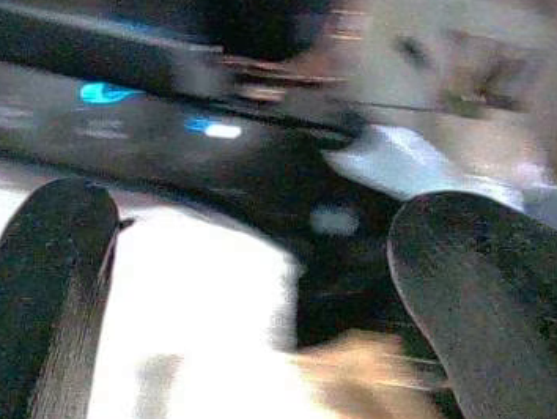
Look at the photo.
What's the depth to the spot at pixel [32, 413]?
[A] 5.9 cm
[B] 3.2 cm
A

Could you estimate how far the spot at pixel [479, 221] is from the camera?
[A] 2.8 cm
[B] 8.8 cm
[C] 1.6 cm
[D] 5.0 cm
B

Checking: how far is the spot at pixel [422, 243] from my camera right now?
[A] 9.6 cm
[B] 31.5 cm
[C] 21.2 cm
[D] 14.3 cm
A

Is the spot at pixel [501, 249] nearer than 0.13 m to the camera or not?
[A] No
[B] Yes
B

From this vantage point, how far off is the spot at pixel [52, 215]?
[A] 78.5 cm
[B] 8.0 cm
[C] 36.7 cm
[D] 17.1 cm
B

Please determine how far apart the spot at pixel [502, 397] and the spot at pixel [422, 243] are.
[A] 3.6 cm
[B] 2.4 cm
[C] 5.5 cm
B

